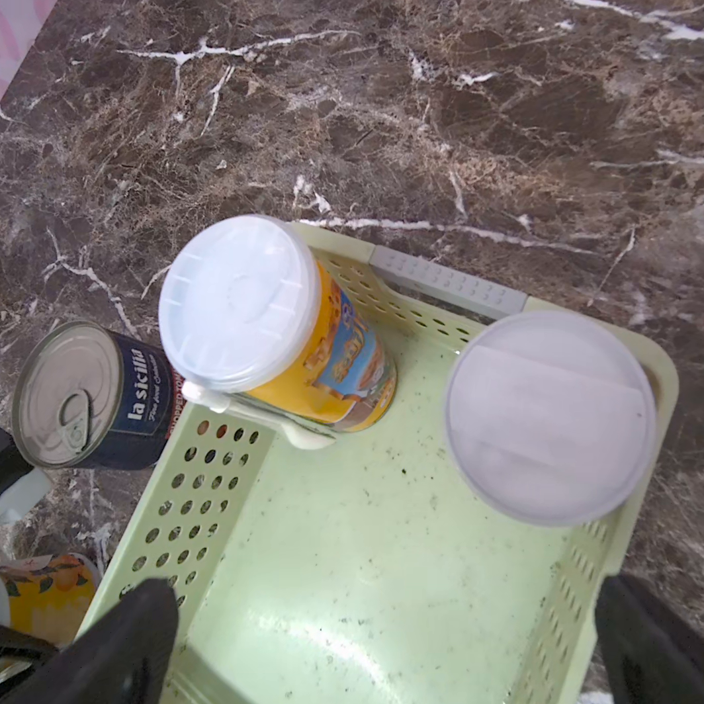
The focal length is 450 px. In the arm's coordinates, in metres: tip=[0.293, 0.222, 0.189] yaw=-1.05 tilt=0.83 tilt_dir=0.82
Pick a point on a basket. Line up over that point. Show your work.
Basket: pixel (387, 616)
Going straight down, the gripper lands at: (475, 548)
Offset right in the picture ≈ -0.053 m
Offset up in the picture ≈ -0.036 m
Picture right, in the arm's axes = (cos(yaw), sin(yaw)) = (cos(-1.05), sin(-1.05)) = (0.498, -0.867)
Picture up, in the arm's axes = (-sin(yaw), cos(yaw)) = (0.867, 0.498)
Move = offset right × picture right + offset up × picture up = -0.053 × (0.498, -0.867) + (-0.036) × (0.867, 0.498) = (-0.058, 0.028) m
Target = tip + move = (0.293, 0.222) + (-0.058, 0.028) = (0.235, 0.250) m
Distance to move = √((-0.058)² + 0.028²) = 0.064 m
Lined up already (within 0.02 m)? 0.064 ≥ 0.02, so no
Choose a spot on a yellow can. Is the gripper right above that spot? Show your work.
Yellow can: pixel (263, 331)
Going straight down, the gripper lands at: (475, 548)
Offset right in the picture ≈ -0.055 m
Offset up in the picture ≈ 0.075 m
Picture right, in the arm's axes = (cos(yaw), sin(yaw)) = (cos(-1.05), sin(-1.05)) = (0.498, -0.867)
Picture up, in the arm's axes = (-sin(yaw), cos(yaw)) = (0.867, 0.498)
Move = offset right × picture right + offset up × picture up = -0.055 × (0.498, -0.867) + 0.075 × (0.867, 0.498) = (0.038, 0.085) m
Target = tip + move = (0.293, 0.222) + (0.038, 0.085) = (0.331, 0.307) m
Distance to move = √(0.038² + 0.085²) = 0.093 m
Lined up (within 0.02 m)? 0.093 ≥ 0.02, so no
